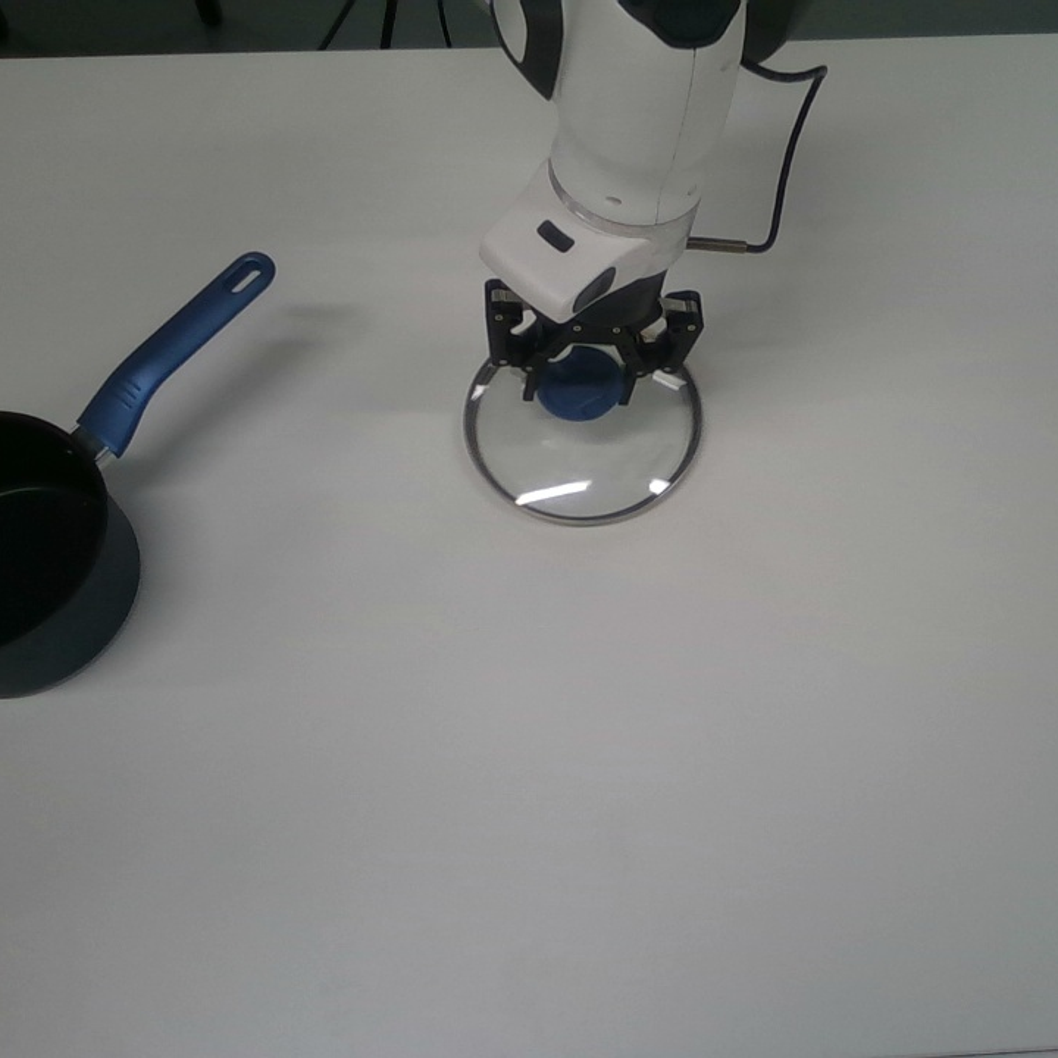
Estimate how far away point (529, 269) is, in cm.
70.5
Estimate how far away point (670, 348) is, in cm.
86.5
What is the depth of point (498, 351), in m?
0.850
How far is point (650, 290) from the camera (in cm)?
78.3
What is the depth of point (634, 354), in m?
0.859
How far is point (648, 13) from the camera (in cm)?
60.4
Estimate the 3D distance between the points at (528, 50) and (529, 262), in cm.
10.8
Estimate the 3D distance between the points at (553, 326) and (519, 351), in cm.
3.9
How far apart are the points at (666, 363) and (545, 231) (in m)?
0.188
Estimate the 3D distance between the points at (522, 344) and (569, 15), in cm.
26.0
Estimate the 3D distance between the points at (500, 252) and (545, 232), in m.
0.027
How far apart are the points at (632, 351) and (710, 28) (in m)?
0.272
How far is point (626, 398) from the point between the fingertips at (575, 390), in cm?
3.7
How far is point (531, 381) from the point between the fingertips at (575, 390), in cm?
4.4
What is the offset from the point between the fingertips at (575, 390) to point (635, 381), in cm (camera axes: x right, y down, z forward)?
4.3, -0.4, -1.7
